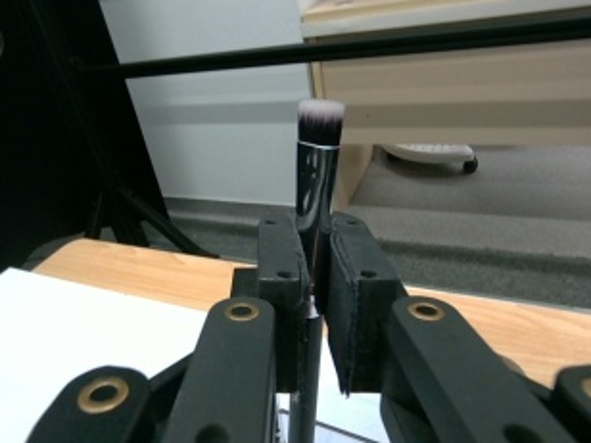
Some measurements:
Question: What's the depth of the brush at x=311, y=183 in this frame? (Unit: meters) Just the number.
Answer: 0.09

Question: What's the range from the camera to the surface at x=407, y=198? (Unit: meters) Just the number.
Answer: 1.66

Question: Does the gap between the lens and the surface at x=240, y=181 exceed 3m? Reply YES or NO.
Answer: NO.

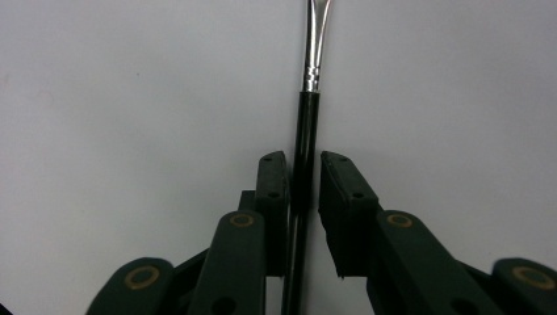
Question: What's the depth of the slim black brush at x=304, y=151 in this frame? (Unit: meters) Just the number.
Answer: 0.10

Question: What's the range from the camera to the surface at x=343, y=215? (Unit: meters) Just the number.
Answer: 0.07

Question: Does the gap between the lens and the surface at x=126, y=26 exceed 0.063m? Reply YES or NO.
Answer: YES.

